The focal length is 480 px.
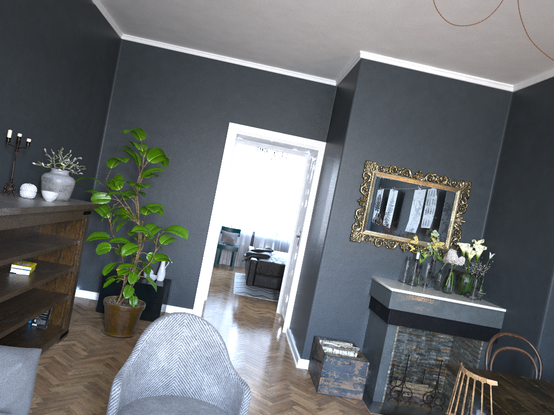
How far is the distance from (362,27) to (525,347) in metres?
2.81

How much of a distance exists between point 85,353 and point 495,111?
423cm

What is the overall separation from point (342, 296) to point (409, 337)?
2.44ft

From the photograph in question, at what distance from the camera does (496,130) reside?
15.0 feet

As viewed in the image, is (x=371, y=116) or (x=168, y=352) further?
(x=371, y=116)

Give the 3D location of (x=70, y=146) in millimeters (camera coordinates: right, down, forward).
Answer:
(-1938, -643, 4504)

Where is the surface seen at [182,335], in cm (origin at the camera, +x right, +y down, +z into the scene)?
(-49, 62, 247)

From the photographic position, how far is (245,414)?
2285 millimetres

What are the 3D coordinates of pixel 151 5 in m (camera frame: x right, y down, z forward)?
(-1.13, -1.89, 4.30)

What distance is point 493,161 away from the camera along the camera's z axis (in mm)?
4583

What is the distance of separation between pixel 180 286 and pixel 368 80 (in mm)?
3049

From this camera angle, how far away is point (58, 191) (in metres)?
3.61

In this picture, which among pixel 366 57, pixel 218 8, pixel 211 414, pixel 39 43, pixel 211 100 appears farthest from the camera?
pixel 211 100

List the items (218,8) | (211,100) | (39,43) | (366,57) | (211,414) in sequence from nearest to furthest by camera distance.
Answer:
1. (211,414)
2. (39,43)
3. (218,8)
4. (366,57)
5. (211,100)

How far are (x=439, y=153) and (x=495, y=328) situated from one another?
165 centimetres

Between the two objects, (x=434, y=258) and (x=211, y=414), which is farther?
(x=434, y=258)

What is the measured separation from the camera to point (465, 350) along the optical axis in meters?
4.30

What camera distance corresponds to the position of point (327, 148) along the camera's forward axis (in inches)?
212

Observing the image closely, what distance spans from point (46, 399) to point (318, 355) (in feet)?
7.02

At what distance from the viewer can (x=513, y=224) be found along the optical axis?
4.14 m

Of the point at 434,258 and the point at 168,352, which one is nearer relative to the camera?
the point at 168,352

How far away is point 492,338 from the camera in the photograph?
317 centimetres

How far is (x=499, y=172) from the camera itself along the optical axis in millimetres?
4541
